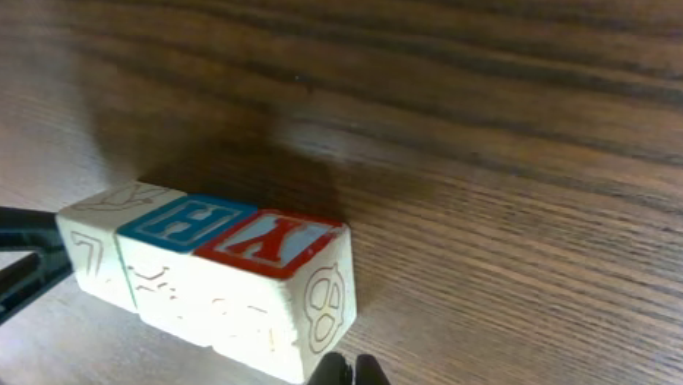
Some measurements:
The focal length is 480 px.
### Which has more distance from the camera: pixel (x=256, y=292) or pixel (x=670, y=236)?
pixel (x=256, y=292)

### Which has more distance from the camera: pixel (x=638, y=62) or pixel (x=436, y=122)?
pixel (x=436, y=122)

### Which has more distance from the camera: pixel (x=262, y=133) or pixel (x=505, y=191)?
pixel (x=262, y=133)

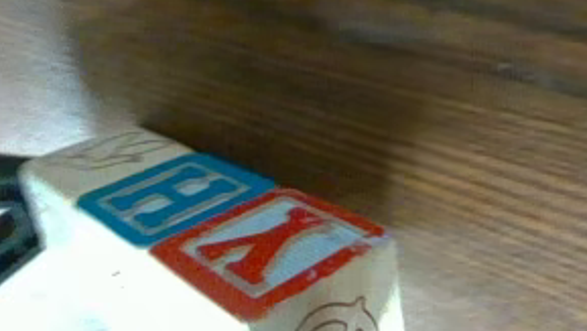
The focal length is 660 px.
### Which has more distance from the camera: pixel (x=84, y=273) or pixel (x=350, y=29)?
pixel (x=84, y=273)

### Which has more distance from the camera: pixel (x=230, y=281) or pixel (x=358, y=74)?
pixel (x=358, y=74)

### Which has more distance from the camera: pixel (x=94, y=133) or pixel (x=252, y=273)?
pixel (x=94, y=133)

